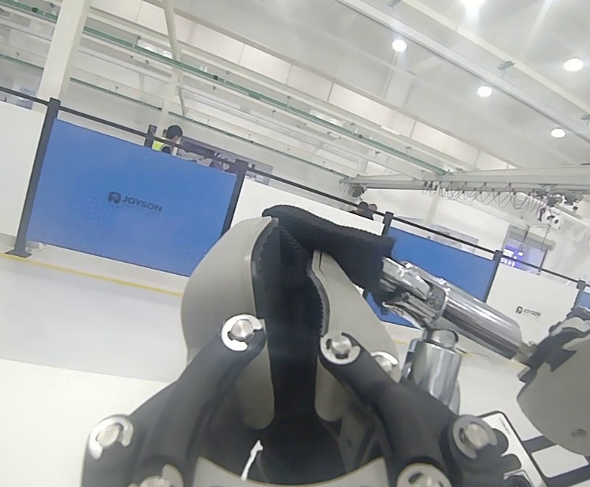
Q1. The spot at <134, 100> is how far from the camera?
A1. Approx. 5288 mm

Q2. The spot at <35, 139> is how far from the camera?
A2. Approx. 2641 mm

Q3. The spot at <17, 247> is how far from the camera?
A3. Approx. 2736 mm

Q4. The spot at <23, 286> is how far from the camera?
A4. Approx. 2212 mm

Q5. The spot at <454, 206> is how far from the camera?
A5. Approx. 5926 mm

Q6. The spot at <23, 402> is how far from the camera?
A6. Approx. 379 mm

